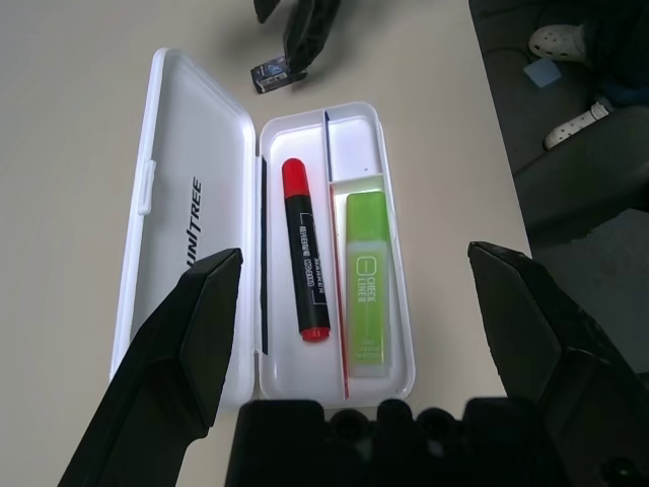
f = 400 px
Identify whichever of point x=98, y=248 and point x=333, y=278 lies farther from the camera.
Point x=98, y=248.
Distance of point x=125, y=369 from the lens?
0.075 metres.
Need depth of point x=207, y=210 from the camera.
0.231 metres.
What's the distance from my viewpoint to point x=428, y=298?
0.232 metres.
